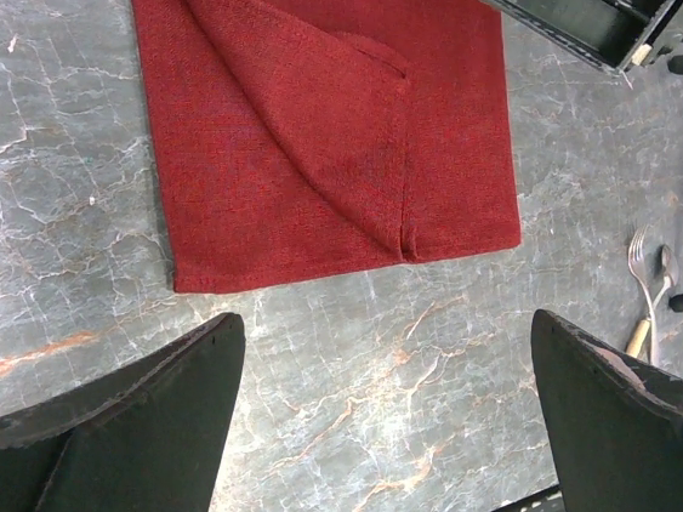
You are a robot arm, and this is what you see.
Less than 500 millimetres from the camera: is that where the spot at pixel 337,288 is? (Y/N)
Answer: Y
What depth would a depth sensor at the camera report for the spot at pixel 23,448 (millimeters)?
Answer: 64
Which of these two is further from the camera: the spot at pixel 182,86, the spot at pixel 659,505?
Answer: spot at pixel 182,86
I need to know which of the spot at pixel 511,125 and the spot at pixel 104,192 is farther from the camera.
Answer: spot at pixel 511,125
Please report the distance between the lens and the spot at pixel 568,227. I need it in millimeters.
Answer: 442
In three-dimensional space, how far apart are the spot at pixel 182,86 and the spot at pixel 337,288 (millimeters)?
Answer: 142
